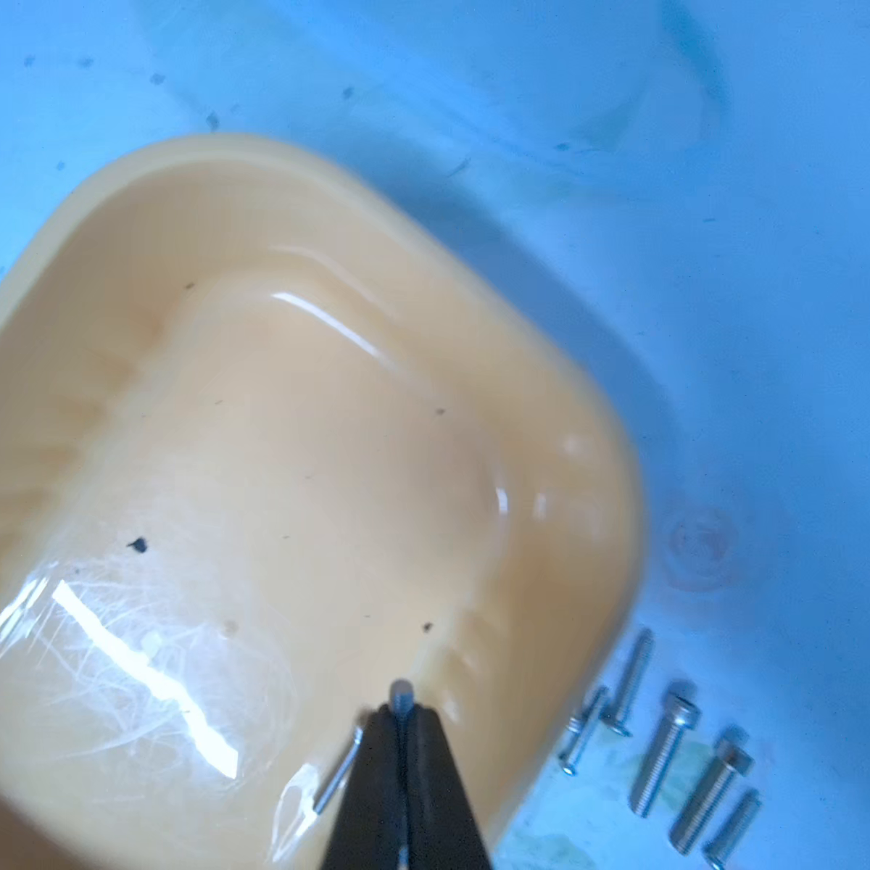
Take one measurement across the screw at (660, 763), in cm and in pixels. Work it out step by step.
Actual span ≈ 5.2 cm
Edges: (641, 816), (685, 698)
Apparent span = √((685 - 641)² + (816 - 698)²) = 126 px
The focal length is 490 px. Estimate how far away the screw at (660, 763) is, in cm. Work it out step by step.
Distance = focal length · actual span / apparent span = 490 · 5.2 / 126 = 20.2 cm
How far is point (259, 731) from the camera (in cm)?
17.9
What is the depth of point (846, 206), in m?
0.212
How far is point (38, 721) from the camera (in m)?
0.167
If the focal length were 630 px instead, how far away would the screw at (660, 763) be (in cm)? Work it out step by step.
Distance = focal length · actual span / apparent span = 630 · 5.2 / 126 = 26.0 cm
